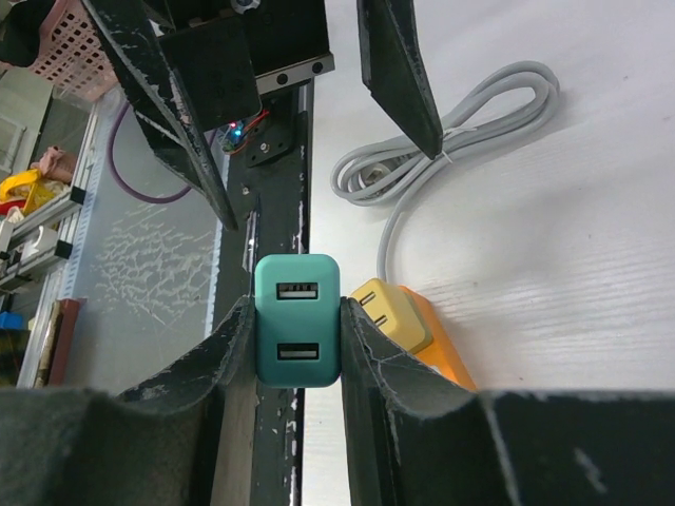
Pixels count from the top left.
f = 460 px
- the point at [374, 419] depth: 7.3 cm.
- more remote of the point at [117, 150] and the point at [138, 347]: The point at [117, 150].
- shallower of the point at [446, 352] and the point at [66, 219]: The point at [446, 352].
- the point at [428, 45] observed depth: 43.3 cm.
